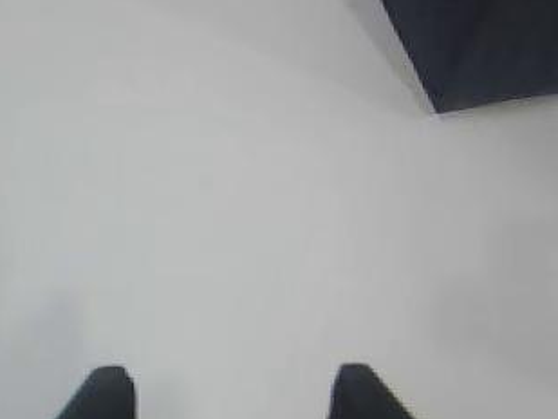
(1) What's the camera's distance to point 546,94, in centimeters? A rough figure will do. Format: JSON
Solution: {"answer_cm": 45}
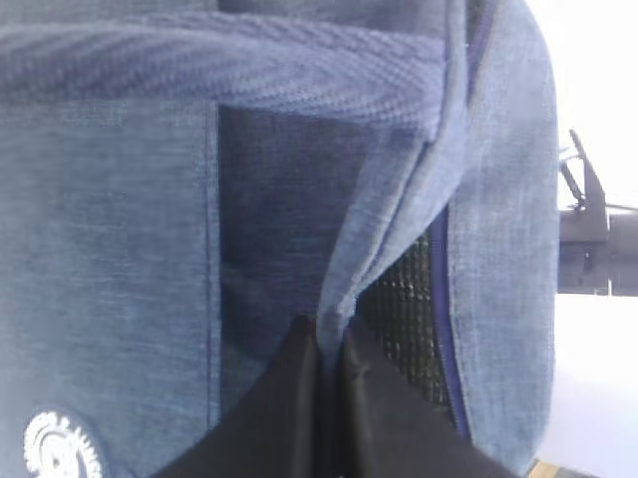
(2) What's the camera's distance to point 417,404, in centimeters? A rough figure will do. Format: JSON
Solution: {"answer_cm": 8}
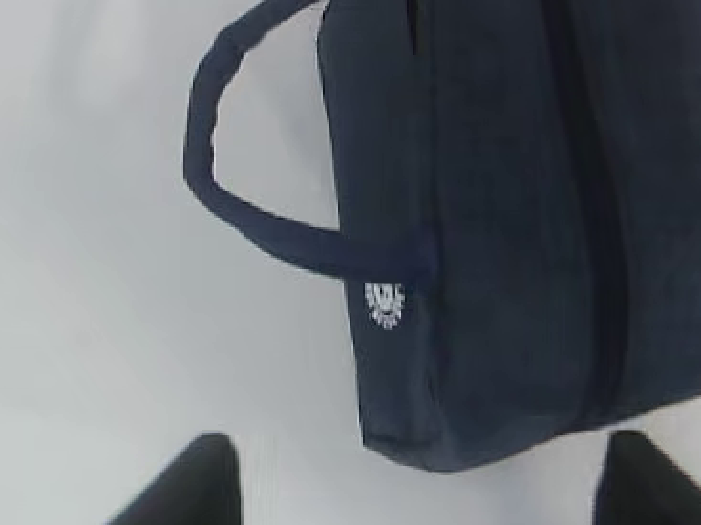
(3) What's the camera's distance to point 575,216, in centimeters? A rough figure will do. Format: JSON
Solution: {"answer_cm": 29}
